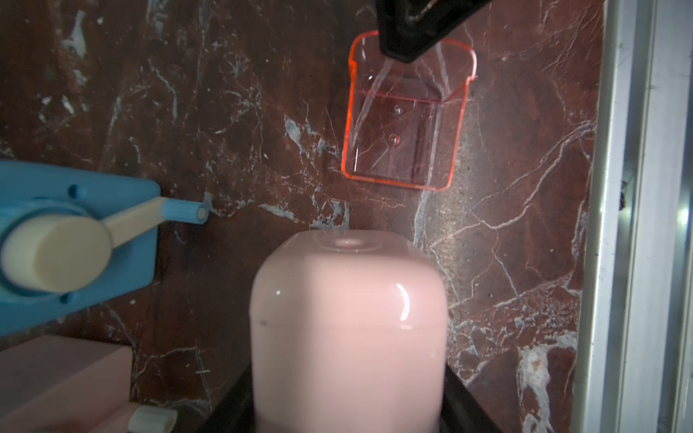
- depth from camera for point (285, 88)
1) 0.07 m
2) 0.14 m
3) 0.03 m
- 2
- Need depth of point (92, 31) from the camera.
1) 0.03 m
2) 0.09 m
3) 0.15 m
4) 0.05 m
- 3
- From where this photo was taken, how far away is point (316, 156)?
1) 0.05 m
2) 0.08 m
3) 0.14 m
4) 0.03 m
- 3
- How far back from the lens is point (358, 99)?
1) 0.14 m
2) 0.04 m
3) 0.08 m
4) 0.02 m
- 1
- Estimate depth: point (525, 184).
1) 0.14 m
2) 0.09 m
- 1
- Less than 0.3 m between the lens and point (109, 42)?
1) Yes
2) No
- 1
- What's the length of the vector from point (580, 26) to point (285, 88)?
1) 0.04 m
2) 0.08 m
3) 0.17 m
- 3
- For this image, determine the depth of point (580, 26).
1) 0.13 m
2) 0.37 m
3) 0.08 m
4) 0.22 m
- 1
